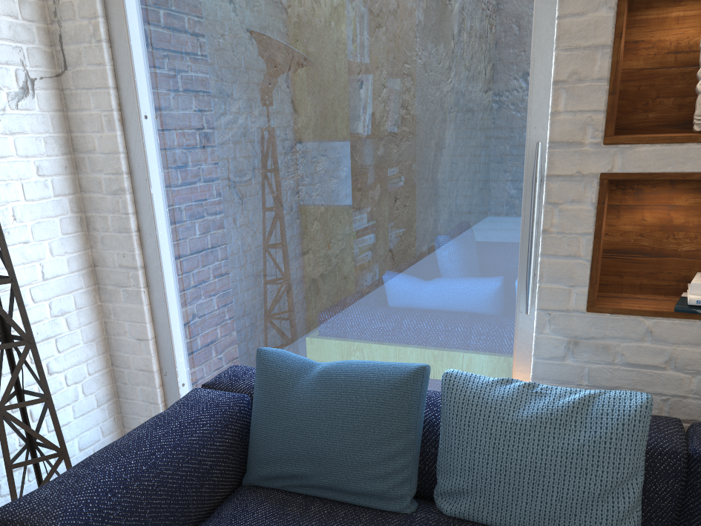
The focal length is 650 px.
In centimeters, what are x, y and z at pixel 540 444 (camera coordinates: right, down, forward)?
(46, 43, 151)

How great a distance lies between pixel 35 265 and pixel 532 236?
179 centimetres

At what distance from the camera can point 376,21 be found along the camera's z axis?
217 centimetres

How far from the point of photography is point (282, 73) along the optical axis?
91.8 inches

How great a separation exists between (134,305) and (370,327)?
1.01 meters

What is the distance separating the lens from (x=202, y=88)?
2465 mm

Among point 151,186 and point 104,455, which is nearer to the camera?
point 104,455

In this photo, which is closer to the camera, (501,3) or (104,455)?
(104,455)

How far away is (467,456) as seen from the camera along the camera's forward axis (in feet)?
5.20

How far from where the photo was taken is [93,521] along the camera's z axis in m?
1.36

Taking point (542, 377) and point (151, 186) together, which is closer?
point (542, 377)

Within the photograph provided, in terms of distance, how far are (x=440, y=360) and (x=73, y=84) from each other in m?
1.71

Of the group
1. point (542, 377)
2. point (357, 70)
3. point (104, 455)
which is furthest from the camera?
point (357, 70)

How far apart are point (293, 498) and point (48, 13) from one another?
1971 millimetres

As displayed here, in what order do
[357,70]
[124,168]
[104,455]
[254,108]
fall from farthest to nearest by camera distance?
[124,168]
[254,108]
[357,70]
[104,455]

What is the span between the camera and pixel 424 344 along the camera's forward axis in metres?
2.31

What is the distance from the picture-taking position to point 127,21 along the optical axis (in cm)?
247

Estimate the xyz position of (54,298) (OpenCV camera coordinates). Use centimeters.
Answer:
(-115, 14, 253)

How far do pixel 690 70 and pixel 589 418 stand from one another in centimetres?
94

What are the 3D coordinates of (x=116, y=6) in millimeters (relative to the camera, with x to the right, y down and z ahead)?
(-820, -881, 2462)

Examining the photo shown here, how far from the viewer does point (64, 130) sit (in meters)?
2.60

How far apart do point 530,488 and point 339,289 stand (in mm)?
1108

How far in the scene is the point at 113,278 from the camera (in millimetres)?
2690
